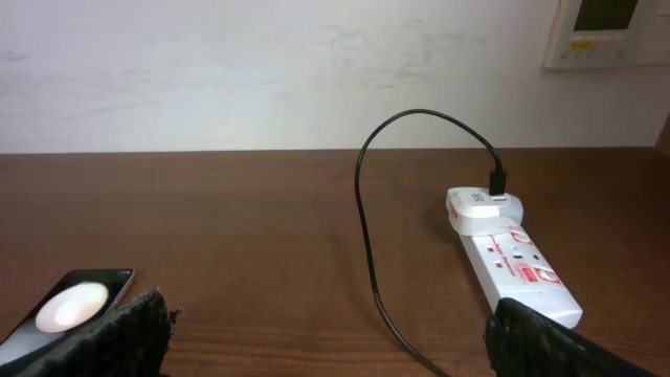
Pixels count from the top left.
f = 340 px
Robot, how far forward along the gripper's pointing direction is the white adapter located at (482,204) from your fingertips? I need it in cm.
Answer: Looks like 24.2 cm.
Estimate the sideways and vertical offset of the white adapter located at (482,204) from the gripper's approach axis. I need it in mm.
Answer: Aligning the claw with the white adapter located at (482,204) in gripper coordinates takes 154 mm to the right and 91 mm down.
